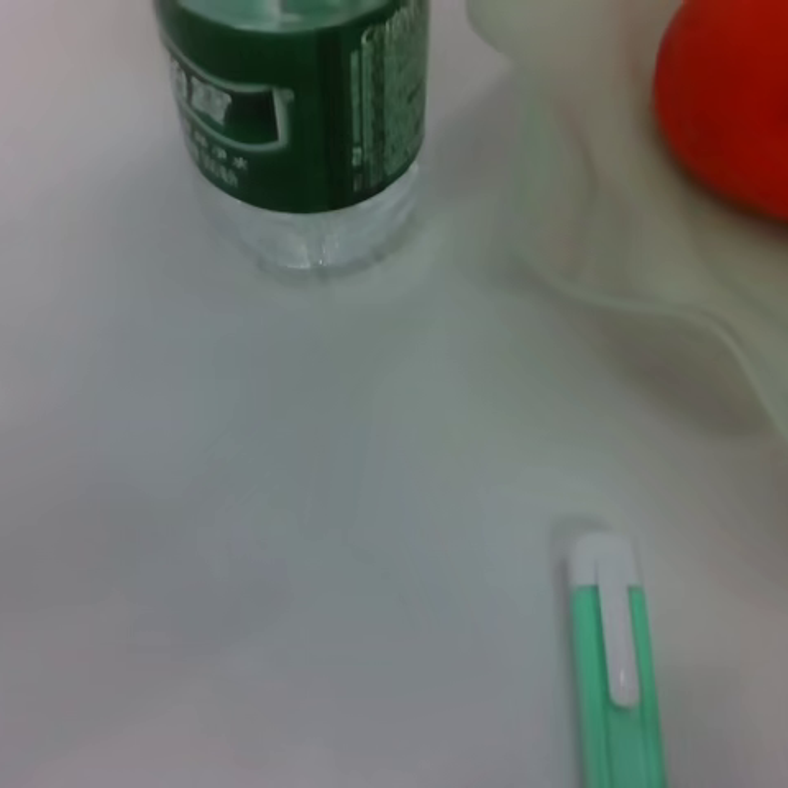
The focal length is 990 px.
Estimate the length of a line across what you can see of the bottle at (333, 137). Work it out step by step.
Physical span ≈ 5.5 cm
Opposite edges: (186, 137), (422, 137)
Span in pixels = 422 - 186 = 236 px
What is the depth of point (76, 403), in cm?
24.0
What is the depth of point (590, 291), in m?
0.26
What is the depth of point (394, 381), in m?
0.24
